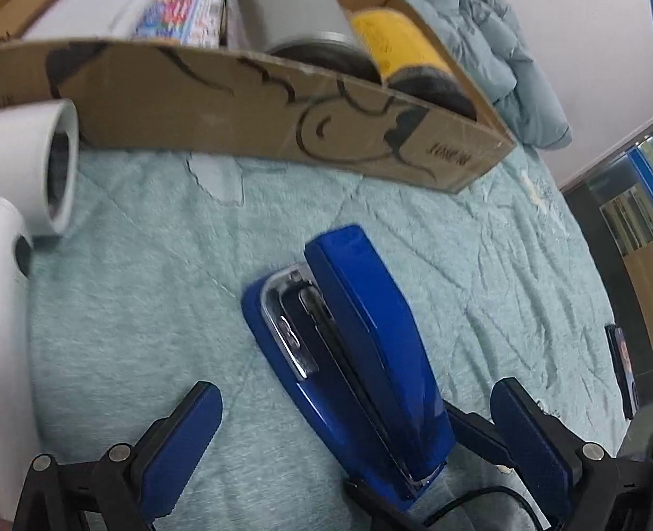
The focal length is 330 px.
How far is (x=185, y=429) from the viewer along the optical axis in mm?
84

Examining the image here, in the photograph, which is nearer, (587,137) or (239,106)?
(239,106)

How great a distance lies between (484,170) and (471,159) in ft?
0.11

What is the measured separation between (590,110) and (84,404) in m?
2.42

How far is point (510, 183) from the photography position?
404 mm

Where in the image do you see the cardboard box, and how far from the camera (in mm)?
(259,103), 165 mm

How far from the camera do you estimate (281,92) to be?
161mm

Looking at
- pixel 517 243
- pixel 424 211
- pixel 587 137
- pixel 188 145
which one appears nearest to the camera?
pixel 188 145

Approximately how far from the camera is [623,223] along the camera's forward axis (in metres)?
1.81

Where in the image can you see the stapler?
(365,359)

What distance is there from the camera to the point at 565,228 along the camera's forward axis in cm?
49.6

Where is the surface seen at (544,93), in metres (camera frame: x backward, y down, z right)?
(-0.492, -0.364, 0.433)

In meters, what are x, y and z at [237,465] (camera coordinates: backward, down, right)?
(-0.122, 0.087, -0.042)

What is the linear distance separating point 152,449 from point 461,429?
0.16 metres

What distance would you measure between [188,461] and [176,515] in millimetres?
51

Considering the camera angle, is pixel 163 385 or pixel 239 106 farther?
pixel 239 106

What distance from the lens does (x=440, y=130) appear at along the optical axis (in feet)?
0.71

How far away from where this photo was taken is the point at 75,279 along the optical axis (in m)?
0.12

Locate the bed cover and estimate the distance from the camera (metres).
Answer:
(141, 317), 0.134 metres

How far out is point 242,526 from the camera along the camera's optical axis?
10.7 cm
